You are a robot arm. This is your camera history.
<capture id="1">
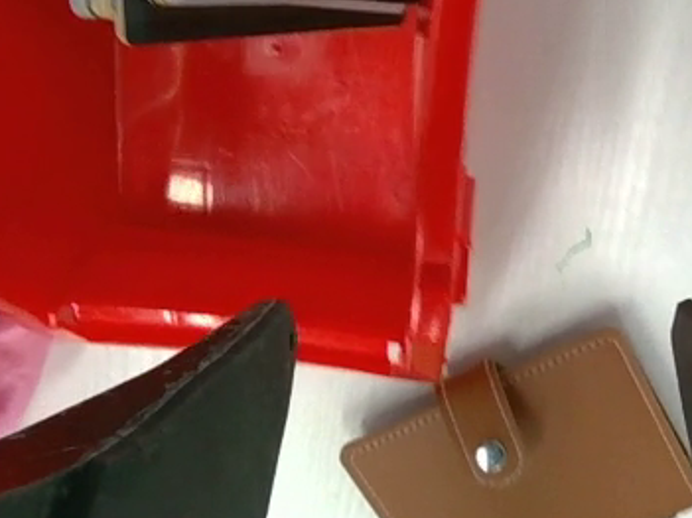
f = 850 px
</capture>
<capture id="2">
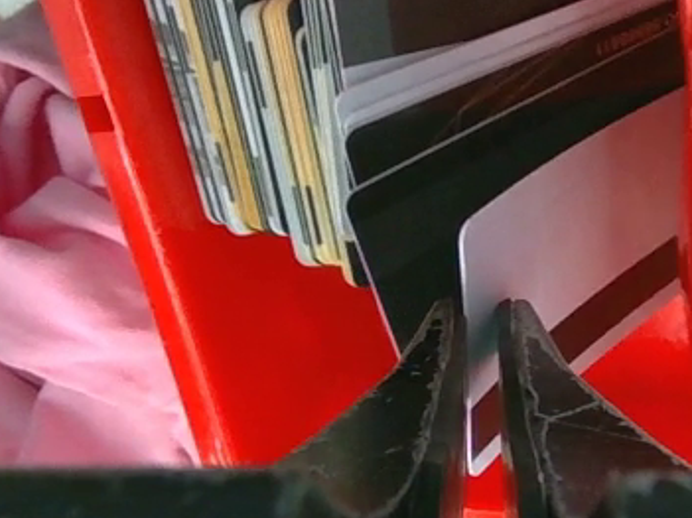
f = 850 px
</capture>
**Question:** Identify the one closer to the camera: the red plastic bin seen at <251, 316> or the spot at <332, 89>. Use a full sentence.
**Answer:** Of the red plastic bin seen at <251, 316> and the spot at <332, 89>, the lower depth value goes to the spot at <332, 89>.

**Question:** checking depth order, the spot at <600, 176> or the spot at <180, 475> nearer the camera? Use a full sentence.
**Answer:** The nearer to the camera, of the spot at <600, 176> and the spot at <180, 475>, is the spot at <180, 475>.

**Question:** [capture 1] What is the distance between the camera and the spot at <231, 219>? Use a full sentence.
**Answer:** The photo places the spot at <231, 219> at a depth of 28.2 cm.

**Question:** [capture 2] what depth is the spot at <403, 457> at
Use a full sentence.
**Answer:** The photo places the spot at <403, 457> at a depth of 8.2 cm.

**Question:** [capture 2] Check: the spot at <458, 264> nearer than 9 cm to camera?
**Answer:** no

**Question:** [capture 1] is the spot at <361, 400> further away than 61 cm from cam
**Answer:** no

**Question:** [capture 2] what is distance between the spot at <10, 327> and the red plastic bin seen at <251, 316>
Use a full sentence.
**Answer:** The real-world distance between the spot at <10, 327> and the red plastic bin seen at <251, 316> is approximately 5.9 cm.

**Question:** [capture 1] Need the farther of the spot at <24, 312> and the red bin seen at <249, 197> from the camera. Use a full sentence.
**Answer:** Between the spot at <24, 312> and the red bin seen at <249, 197>, the greater distance from the camera belongs to the red bin seen at <249, 197>.

